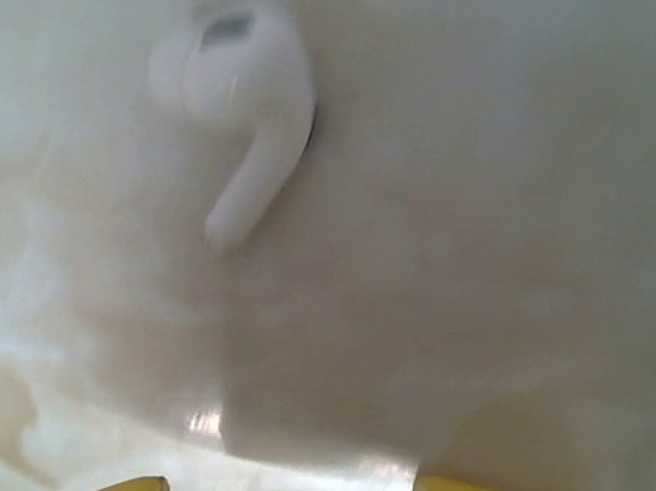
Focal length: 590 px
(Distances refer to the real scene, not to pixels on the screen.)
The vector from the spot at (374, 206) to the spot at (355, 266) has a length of 9 mm.
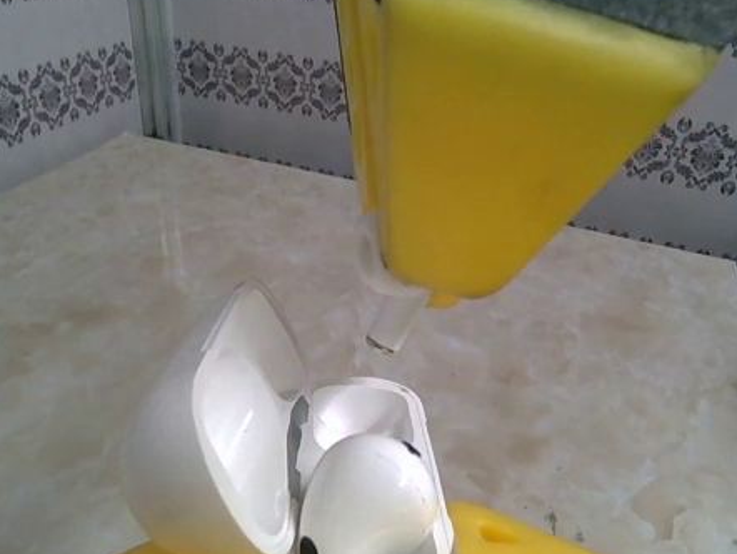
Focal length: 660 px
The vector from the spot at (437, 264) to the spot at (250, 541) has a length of 42 mm.
